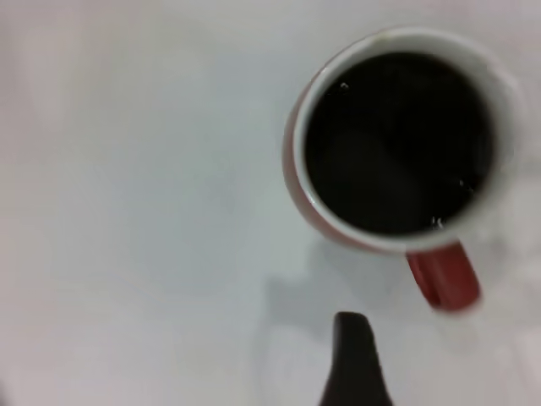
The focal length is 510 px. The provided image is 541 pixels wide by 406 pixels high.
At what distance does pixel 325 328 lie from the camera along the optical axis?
0.987 ft

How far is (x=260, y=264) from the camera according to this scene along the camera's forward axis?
0.989ft

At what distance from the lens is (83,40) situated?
29.9 centimetres

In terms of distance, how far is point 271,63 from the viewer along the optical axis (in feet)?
0.96

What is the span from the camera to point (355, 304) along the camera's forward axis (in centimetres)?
29.9

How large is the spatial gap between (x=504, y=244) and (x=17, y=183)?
0.930 ft

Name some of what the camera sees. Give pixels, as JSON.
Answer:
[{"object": "coffee", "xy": [397, 143]}]

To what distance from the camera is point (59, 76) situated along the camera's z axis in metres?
0.30

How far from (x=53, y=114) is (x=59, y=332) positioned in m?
0.13

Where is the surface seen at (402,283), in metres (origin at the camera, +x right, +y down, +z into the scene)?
(0.078, 0.044, 0.296)

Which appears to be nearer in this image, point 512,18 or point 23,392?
point 512,18

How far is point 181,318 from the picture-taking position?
12.10 inches

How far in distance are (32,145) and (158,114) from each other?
0.254 ft

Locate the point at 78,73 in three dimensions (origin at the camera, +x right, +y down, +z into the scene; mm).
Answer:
(-109, -78, 301)

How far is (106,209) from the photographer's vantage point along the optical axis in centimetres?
30.6

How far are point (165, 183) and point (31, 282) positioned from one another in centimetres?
10.2
